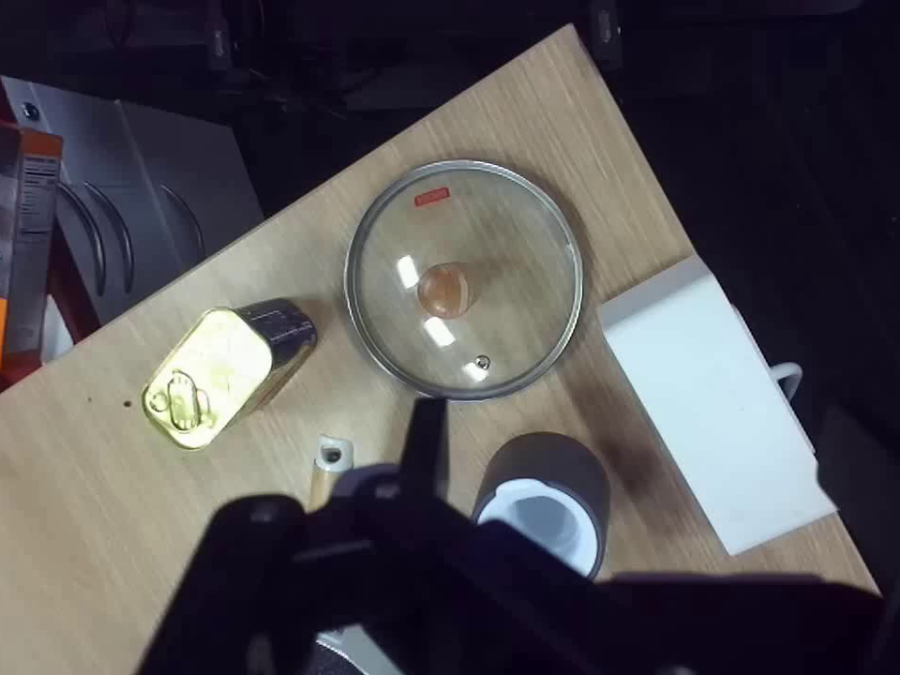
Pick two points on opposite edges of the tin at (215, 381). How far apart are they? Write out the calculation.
Real span ≈ 12.1 cm
Edge pixels: (168, 436), (287, 299)
Apparent span = √((287 - 168)² + (436 - 299)²) = 181 px
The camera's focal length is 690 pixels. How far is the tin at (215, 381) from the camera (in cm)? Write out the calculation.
Depth = focal length × real span / apparent span = 690 × 12.1 / 181 = 46.1 cm
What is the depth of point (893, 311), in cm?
112.8
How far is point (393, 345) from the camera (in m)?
0.511
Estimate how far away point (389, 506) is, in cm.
11.0
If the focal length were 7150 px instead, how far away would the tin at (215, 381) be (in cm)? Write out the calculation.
Depth = focal length × real span / apparent span = 7150 × 12.1 / 181 = 478.0 cm
